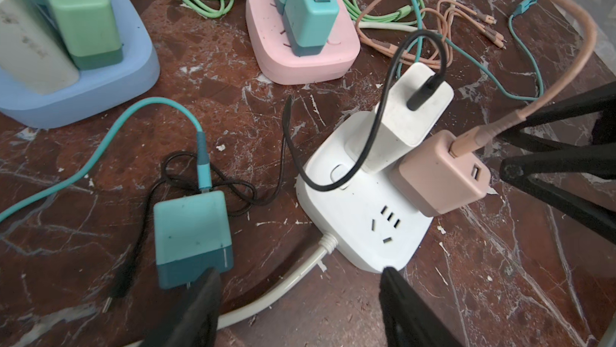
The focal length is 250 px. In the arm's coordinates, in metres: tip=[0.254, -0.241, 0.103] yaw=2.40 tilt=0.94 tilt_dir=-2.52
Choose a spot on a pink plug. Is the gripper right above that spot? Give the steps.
Pink plug: pixel (442, 182)
Spot straight below the gripper: (262, 276)
Gap right in the image ≈ 0.098 m
Gap up in the image ≈ 0.049 m
Image right, in the arm's axes = (cos(yaw), sin(yaw)) = (cos(2.40), sin(2.40)) = (-0.737, 0.675)
Image up, in the arm's axes = (-sin(yaw), cos(yaw)) = (-0.675, -0.737)
Move = gap right * image right + gap up * image up = 0.098 * (-0.737, 0.675) + 0.049 * (-0.675, -0.737) = (-0.105, 0.030) m
New position = tip + move = (0.254, -0.241) + (-0.105, 0.030) = (0.149, -0.211) m
Length of the move = sqrt((-0.105)^2 + 0.030^2) = 0.109 m
Lined up (within 0.02 m)? 0.109 >= 0.02, so no
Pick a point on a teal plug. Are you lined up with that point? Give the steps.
Teal plug: pixel (191, 229)
Spot straight below the gripper: (262, 276)
Gap right in the image ≈ -0.047 m
Gap up in the image ≈ 0.025 m
Image right, in the arm's axes = (cos(yaw), sin(yaw)) = (cos(2.40), sin(2.40)) = (-0.737, 0.675)
Image up, in the arm's axes = (-sin(yaw), cos(yaw)) = (-0.675, -0.737)
Move = gap right * image right + gap up * image up = -0.047 * (-0.737, 0.675) + 0.025 * (-0.675, -0.737) = (0.018, -0.050) m
New position = tip + move = (0.254, -0.241) + (0.018, -0.050) = (0.272, -0.291) m
Length of the move = sqrt(0.018^2 + (-0.050)^2) = 0.053 m
Lined up (within 0.02 m)? 0.053 >= 0.02, so no
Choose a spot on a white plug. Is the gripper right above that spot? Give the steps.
White plug: pixel (402, 120)
Spot straight below the gripper: (262, 276)
Gap right in the image ≈ 0.063 m
Gap up in the image ≈ 0.076 m
Image right, in the arm's axes = (cos(yaw), sin(yaw)) = (cos(2.40), sin(2.40)) = (-0.737, 0.675)
Image up, in the arm's axes = (-sin(yaw), cos(yaw)) = (-0.675, -0.737)
Move = gap right * image right + gap up * image up = 0.063 * (-0.737, 0.675) + 0.076 * (-0.675, -0.737) = (-0.098, -0.013) m
New position = tip + move = (0.254, -0.241) + (-0.098, -0.013) = (0.156, -0.254) m
Length of the move = sqrt((-0.098)^2 + (-0.013)^2) = 0.099 m
Lined up (within 0.02 m)? 0.099 >= 0.02, so no
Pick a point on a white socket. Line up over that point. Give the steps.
White socket: pixel (367, 226)
Spot straight below the gripper: (262, 276)
Gap right in the image ≈ 0.068 m
Gap up in the image ≈ 0.030 m
Image right, in the arm's axes = (cos(yaw), sin(yaw)) = (cos(2.40), sin(2.40)) = (-0.737, 0.675)
Image up, in the arm's axes = (-sin(yaw), cos(yaw)) = (-0.675, -0.737)
Move = gap right * image right + gap up * image up = 0.068 * (-0.737, 0.675) + 0.030 * (-0.675, -0.737) = (-0.070, 0.024) m
New position = tip + move = (0.254, -0.241) + (-0.070, 0.024) = (0.184, -0.217) m
Length of the move = sqrt((-0.070)^2 + 0.024^2) = 0.074 m
Lined up before the move (within 0.02 m)? 0.074 >= 0.02, so no
